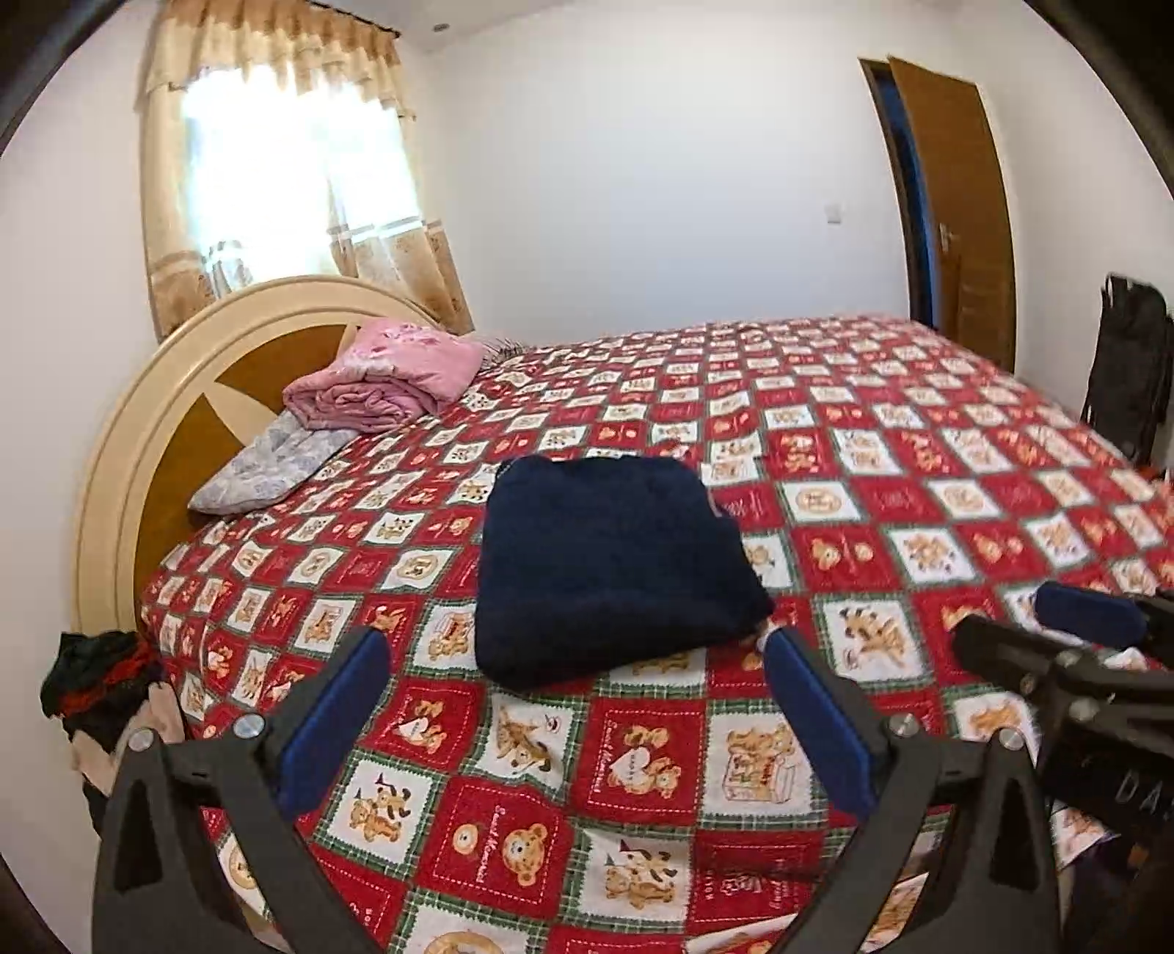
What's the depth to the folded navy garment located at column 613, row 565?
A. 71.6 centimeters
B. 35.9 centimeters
B.
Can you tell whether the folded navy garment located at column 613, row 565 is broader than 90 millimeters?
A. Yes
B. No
A.
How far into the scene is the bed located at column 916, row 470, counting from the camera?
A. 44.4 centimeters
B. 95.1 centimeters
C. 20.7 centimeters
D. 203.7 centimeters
A.
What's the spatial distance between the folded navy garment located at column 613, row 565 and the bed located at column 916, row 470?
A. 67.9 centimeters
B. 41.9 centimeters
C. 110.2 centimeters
B.
